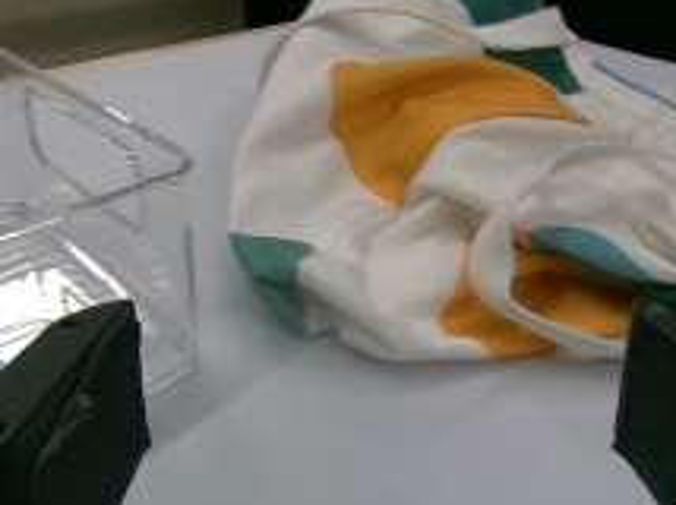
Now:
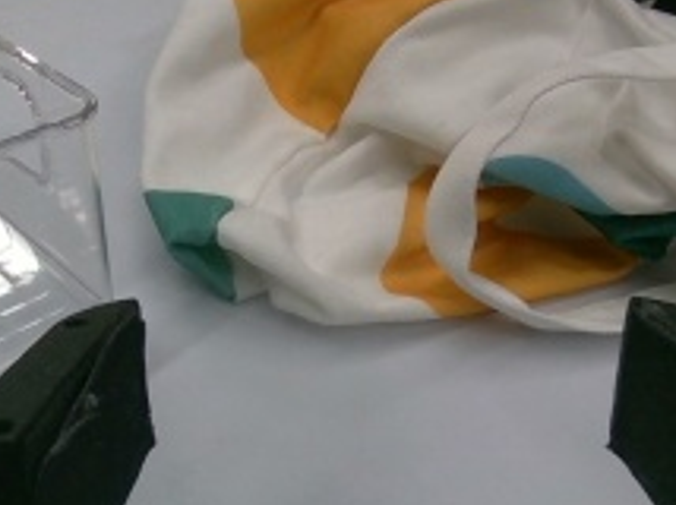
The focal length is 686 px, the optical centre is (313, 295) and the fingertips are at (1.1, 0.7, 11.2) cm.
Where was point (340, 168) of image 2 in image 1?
[406, 226]
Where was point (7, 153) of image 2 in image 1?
[108, 206]
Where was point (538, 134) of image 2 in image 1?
[573, 202]
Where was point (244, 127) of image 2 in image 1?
[324, 193]
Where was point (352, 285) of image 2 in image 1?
[414, 325]
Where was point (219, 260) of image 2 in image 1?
[293, 296]
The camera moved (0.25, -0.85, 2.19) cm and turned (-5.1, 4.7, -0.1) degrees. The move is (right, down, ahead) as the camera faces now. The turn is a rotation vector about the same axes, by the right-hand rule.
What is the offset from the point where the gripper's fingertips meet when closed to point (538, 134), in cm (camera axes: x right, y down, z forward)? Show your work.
Match in image 1: (573, 202)
Lens distortion: too large to triangulate
Depth ≈ 22.7 cm
Right of the camera = (x - centre x) · depth / focal length = (538 - 313) · 22.7 / 686 = 7.4 cm
Down from the camera = (y - centre y) · depth / focal length = (134 - 295) · 22.7 / 686 = -5.3 cm
Offset = (right, down, depth) - fingertips = (7.4, -5.3, 22.7) - (1.1, 0.7, 11.2) = (6.3, -6.0, 11.5) cm
Would closing now pinch that exact spot? no
